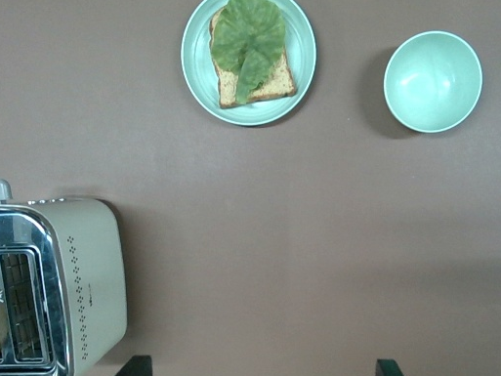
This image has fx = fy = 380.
> Determine whether the pale green bowl at 434,73 is wider than 30 cm. (yes/no)
no
> For this image, determine the depth of the pale green bowl at 434,73.
In this image, the depth of the pale green bowl at 434,73 is roughly 55.6 cm.
